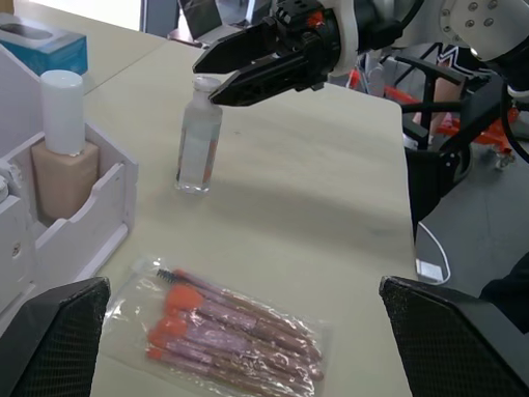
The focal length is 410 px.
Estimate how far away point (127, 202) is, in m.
0.30
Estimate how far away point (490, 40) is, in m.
0.31
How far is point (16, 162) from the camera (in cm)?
25.2
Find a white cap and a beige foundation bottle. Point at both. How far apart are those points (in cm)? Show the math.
White cap: pixel (60, 85), depth ≈ 22.7 cm
Beige foundation bottle: pixel (65, 160), depth ≈ 25.0 cm
Offset across the image ≈ 3.7 cm
Depth offset = 25.0 - 22.7 = 2.3 cm
Straight-line distance = √(offset across the image² + depth offset²) = √(3.7² + 2.3²) = 4.4 cm
